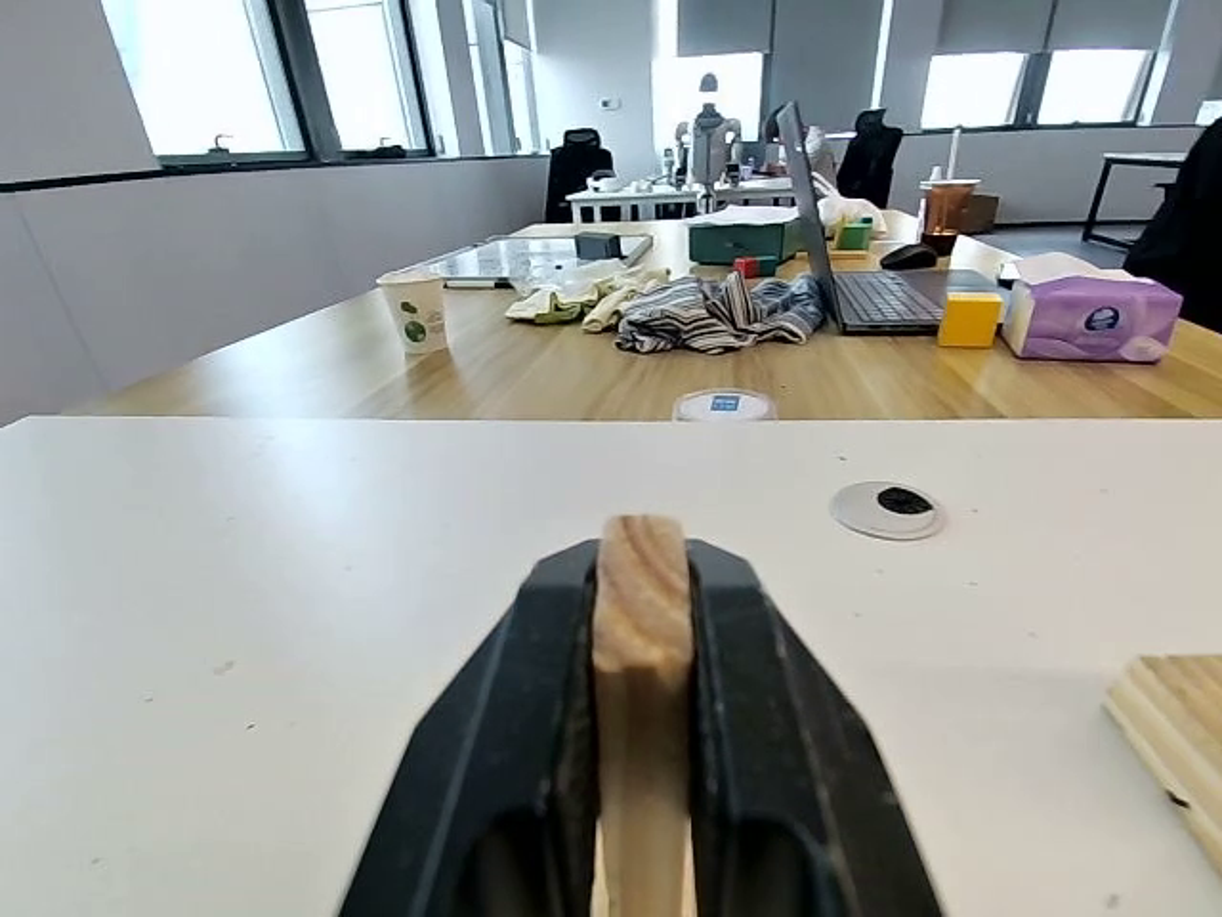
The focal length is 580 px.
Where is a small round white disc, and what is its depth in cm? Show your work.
Position in the image: (888, 511)
Endpoints: (831, 511), (942, 511)
Span in pixels = 942 - 831 = 111 px
Physical span: about 5.2 cm
Distance from the camera = focal length * physical span / span in pixels = 580 * 5.2 / 111 = 27.2 cm
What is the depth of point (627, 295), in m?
0.672
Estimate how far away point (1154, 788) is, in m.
0.164
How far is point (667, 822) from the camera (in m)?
0.079
